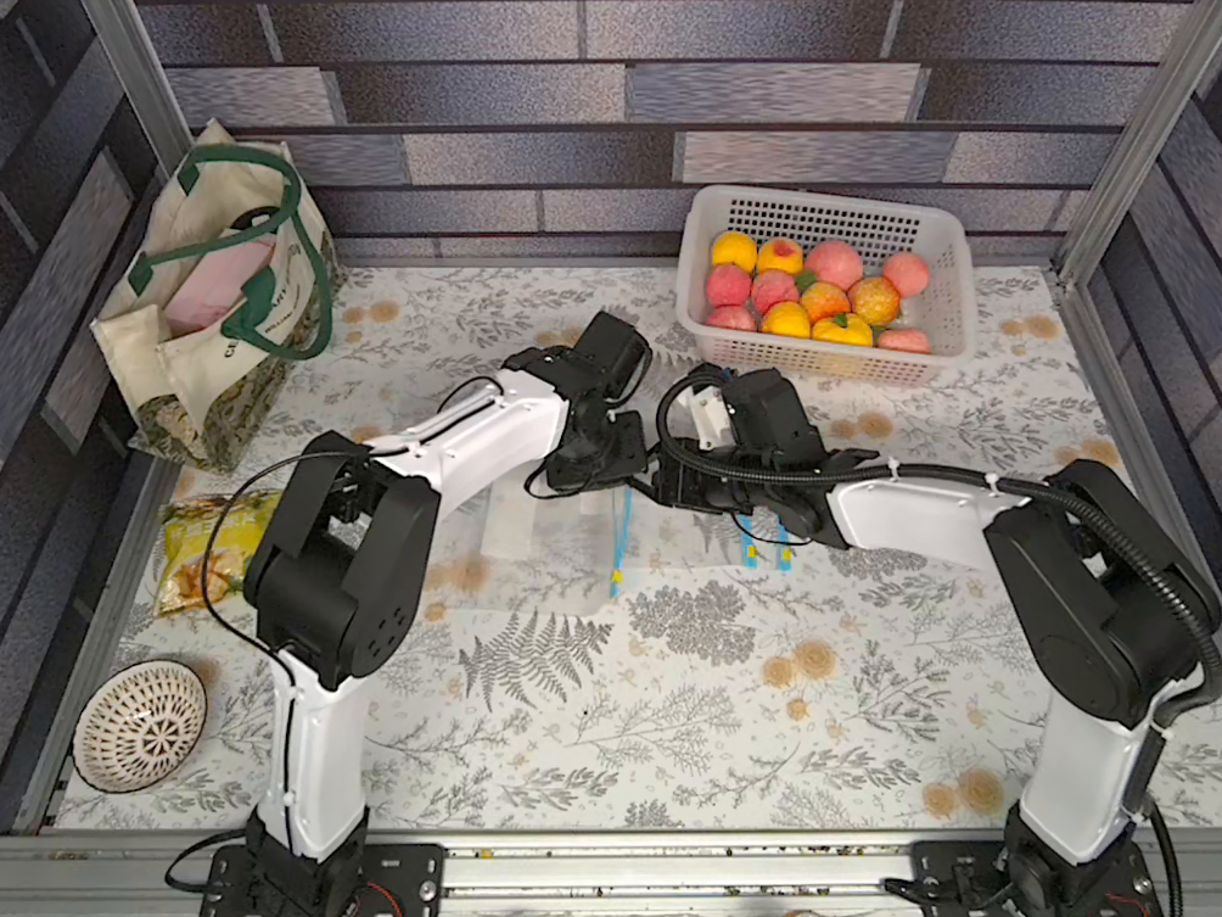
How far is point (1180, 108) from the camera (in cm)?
104.7
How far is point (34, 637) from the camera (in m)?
0.857
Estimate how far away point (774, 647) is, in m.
0.893
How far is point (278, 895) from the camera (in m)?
0.691
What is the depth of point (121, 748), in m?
0.812
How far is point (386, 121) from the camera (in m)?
1.101
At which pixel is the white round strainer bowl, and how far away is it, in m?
(140, 722), 0.831 m
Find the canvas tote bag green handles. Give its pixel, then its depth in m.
(234, 294), 0.922 m
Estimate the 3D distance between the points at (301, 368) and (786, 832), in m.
0.759
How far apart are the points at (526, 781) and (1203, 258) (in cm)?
93.1
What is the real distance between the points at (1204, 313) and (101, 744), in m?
1.225
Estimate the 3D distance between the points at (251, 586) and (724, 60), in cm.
77.9
